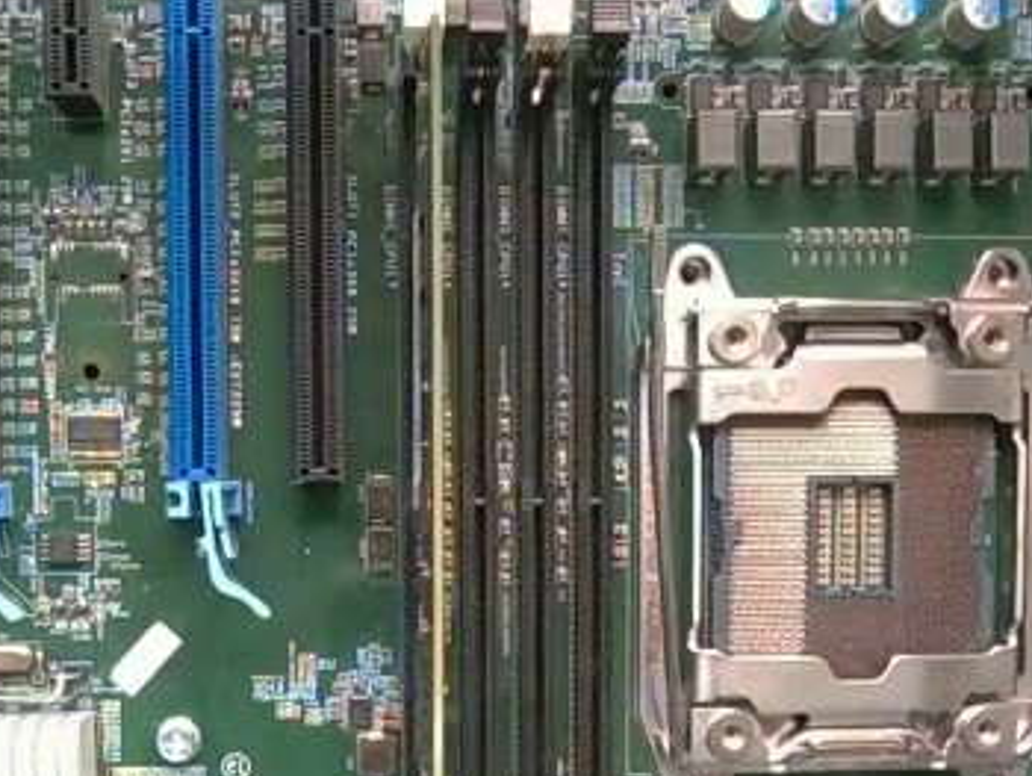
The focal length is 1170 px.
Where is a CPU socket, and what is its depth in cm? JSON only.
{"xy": [862, 447], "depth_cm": 20.7}
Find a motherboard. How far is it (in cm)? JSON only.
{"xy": [225, 452], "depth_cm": 20.4}
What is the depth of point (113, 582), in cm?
20.8
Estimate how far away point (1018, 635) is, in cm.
21.0
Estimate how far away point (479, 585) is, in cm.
20.7
